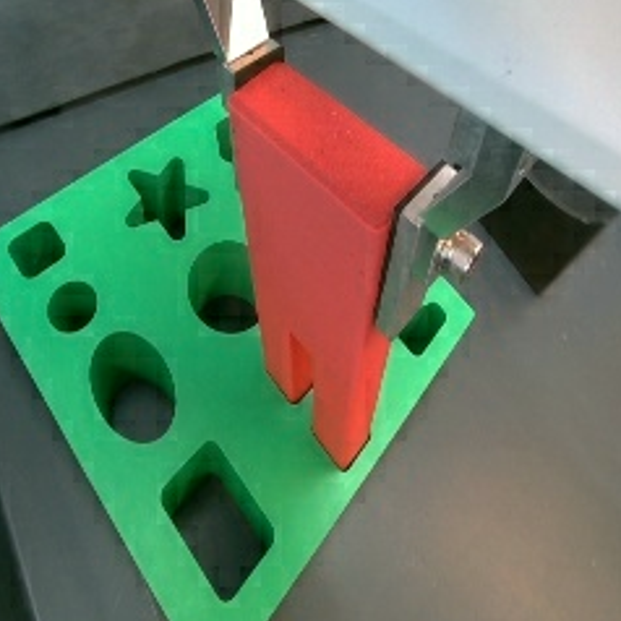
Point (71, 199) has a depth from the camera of 26.0 centimetres.
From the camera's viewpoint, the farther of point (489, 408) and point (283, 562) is point (489, 408).
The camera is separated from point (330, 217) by 11.9 centimetres.
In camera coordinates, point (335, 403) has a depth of 18.1 centimetres.
